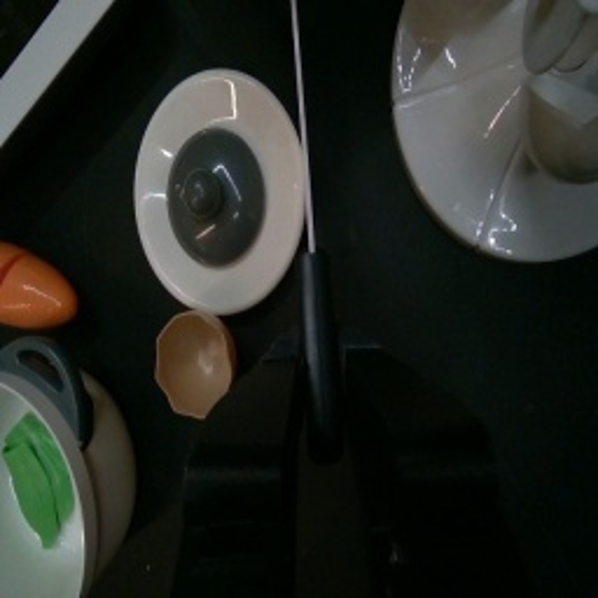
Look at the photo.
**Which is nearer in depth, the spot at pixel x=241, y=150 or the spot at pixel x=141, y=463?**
the spot at pixel x=241, y=150

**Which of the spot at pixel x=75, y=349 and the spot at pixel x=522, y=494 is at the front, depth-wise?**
the spot at pixel x=522, y=494

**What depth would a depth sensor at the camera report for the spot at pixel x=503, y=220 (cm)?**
16.3 cm

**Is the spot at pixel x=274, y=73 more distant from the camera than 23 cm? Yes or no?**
no

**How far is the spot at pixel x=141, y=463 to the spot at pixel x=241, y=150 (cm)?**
14.4 cm

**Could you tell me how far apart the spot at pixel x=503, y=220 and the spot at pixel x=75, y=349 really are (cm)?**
23.2 cm

